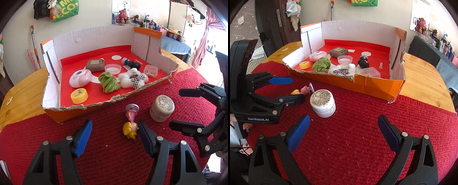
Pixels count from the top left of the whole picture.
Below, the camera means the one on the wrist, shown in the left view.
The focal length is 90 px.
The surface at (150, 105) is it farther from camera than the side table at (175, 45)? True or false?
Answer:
False.
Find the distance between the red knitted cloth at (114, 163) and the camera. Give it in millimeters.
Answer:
89 millimeters.
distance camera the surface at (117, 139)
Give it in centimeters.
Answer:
11.0 centimeters.
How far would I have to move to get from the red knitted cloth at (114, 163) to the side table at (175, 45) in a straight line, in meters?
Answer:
1.265 meters.
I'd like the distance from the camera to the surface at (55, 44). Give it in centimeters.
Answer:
17.2 centimeters.
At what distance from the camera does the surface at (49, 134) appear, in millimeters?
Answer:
106 millimeters.
